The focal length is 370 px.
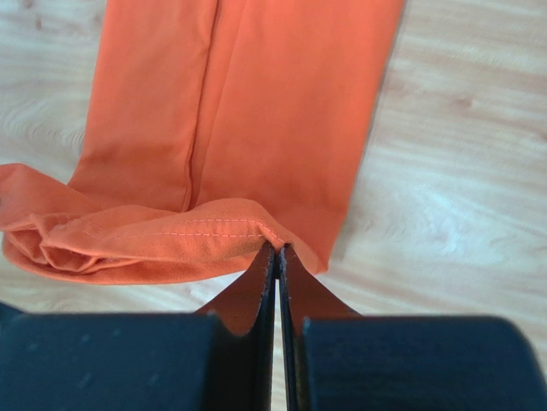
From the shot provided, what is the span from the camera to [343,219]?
262 millimetres

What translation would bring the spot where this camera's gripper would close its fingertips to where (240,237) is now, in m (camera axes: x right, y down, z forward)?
(-0.016, -0.003, 0.006)

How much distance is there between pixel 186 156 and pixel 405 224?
0.557ft

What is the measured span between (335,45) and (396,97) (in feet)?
0.180

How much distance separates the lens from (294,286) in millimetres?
96

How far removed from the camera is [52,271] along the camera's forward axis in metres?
0.201

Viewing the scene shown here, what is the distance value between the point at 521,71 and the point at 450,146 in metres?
0.062

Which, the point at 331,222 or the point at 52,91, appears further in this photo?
the point at 52,91

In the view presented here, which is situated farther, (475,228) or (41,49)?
(41,49)

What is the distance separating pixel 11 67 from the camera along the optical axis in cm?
33.0

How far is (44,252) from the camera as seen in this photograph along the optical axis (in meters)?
0.191

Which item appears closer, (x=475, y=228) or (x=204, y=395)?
(x=204, y=395)

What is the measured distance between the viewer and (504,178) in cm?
23.3

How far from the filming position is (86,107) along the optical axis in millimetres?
312

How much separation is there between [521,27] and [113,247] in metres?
0.271

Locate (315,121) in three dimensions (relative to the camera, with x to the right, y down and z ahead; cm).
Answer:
(3.0, -5.9, 25.9)

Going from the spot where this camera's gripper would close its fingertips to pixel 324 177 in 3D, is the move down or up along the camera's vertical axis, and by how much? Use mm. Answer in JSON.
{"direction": "up", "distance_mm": 37}

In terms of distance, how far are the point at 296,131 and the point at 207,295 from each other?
0.147 metres

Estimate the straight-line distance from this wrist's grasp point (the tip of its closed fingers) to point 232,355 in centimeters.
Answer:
10.6

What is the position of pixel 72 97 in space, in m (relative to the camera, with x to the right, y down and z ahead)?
(-0.172, -0.092, 0.315)

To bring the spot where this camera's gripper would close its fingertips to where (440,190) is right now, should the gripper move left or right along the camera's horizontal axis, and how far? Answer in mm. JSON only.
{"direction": "right", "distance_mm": 110}

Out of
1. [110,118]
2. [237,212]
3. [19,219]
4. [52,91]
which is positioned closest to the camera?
[237,212]

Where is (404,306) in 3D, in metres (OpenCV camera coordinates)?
(0.092, 0.071, 0.256)

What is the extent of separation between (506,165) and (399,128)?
7.2cm

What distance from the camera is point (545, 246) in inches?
9.04

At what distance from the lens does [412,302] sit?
0.833ft

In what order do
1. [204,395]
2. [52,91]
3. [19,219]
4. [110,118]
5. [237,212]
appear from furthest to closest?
[52,91], [110,118], [19,219], [237,212], [204,395]
